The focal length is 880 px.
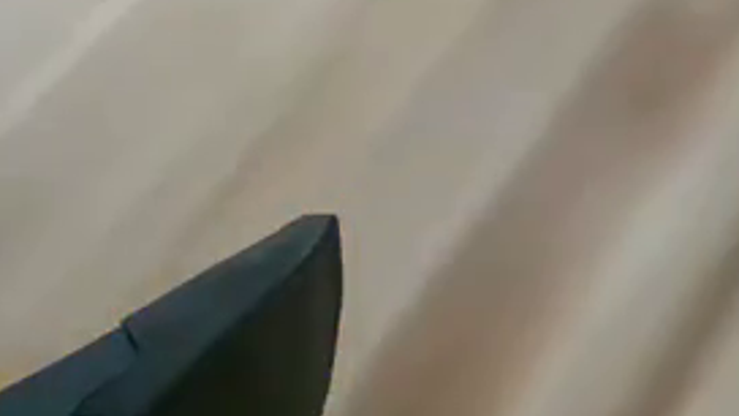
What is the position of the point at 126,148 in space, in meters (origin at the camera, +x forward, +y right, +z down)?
(0.295, -0.076, -0.020)

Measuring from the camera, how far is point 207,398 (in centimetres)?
7.3

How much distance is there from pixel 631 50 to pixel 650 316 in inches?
3.68

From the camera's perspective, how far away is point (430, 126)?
296 mm

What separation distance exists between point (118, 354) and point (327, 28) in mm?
240

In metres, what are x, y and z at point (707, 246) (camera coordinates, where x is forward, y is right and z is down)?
(0.286, 0.114, 0.013)

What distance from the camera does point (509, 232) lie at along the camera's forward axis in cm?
28.8

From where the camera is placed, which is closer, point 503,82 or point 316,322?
point 316,322

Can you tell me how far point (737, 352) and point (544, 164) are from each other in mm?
88

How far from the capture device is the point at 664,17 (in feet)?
0.995

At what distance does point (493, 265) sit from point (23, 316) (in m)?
0.142

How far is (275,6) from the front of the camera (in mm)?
305

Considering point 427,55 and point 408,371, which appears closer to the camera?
point 408,371

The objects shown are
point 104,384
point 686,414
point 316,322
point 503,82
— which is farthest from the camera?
point 503,82

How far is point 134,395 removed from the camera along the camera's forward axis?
2.66 inches

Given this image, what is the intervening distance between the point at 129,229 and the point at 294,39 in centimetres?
8.1

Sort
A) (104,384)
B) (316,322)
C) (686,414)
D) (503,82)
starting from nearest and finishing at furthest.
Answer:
1. (104,384)
2. (316,322)
3. (686,414)
4. (503,82)

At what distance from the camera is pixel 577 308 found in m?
0.282

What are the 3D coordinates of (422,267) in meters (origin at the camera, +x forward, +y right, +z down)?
(0.286, 0.018, 0.019)

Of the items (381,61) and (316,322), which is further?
(381,61)

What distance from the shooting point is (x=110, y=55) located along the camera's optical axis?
11.87 inches

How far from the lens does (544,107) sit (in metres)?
0.297

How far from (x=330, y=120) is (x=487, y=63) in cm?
5.7
